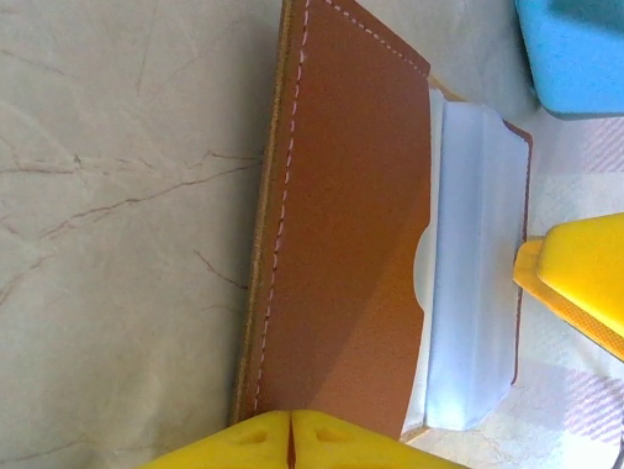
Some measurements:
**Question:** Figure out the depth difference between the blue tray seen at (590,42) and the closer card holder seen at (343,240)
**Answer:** 0.088 meters.

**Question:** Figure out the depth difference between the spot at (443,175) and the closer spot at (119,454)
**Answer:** 0.072 meters.

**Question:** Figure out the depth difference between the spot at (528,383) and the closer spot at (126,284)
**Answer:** 0.177 meters.

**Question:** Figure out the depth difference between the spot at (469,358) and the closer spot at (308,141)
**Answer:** 0.055 meters.

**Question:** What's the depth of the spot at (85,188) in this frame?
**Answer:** 0.066 meters.

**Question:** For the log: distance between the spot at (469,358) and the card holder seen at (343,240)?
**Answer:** 0.069 meters.

